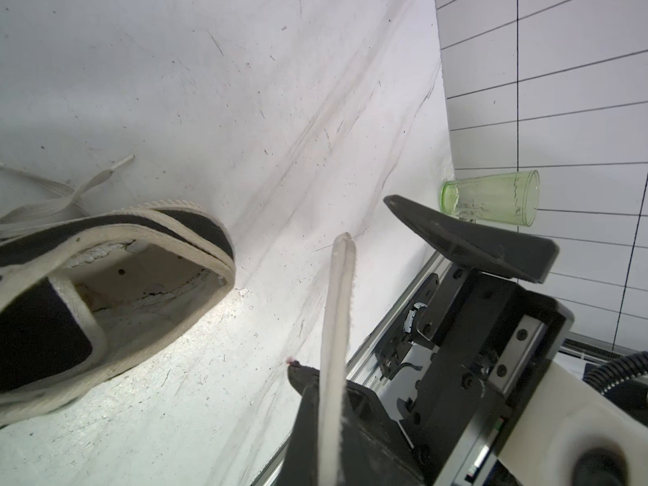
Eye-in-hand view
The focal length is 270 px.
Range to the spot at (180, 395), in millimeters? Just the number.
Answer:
238
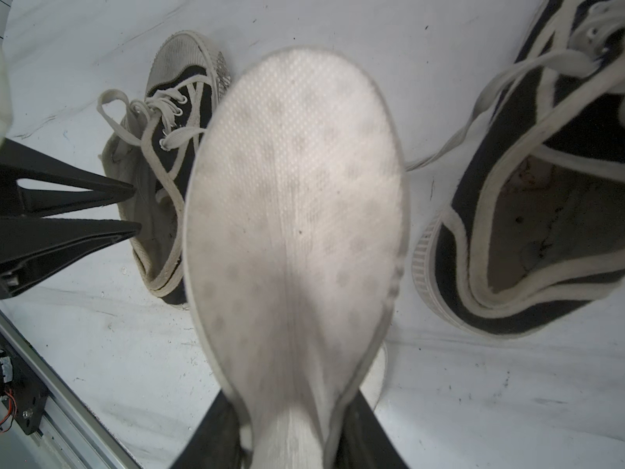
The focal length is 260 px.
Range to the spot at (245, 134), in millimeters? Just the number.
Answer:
69
